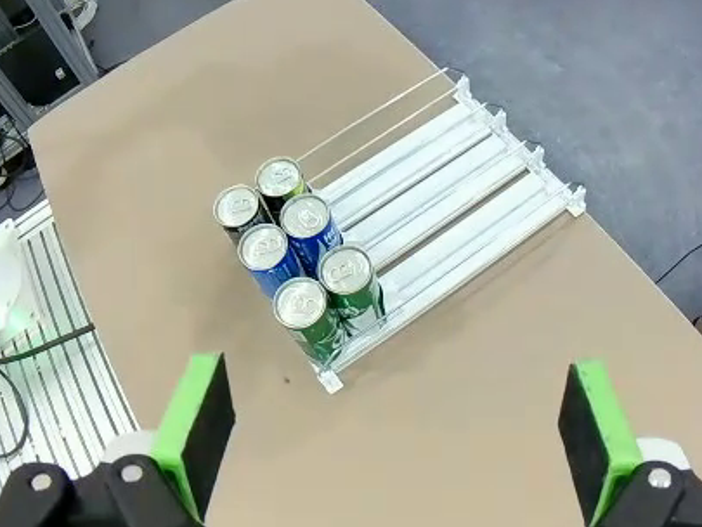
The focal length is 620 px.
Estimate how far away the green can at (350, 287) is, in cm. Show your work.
Actual span: about 4.9 cm
Endpoints: (329, 297), (375, 277)
Span in pixels = sqrt((375 - 329)^2 + (297 - 277)^2) = 50 px
Distance from the camera = focal length * actual span / span in pixels = 620 * 4.9 / 50 = 60.8 cm
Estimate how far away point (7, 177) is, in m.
2.007
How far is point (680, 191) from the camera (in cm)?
173.6
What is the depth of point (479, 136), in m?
0.818
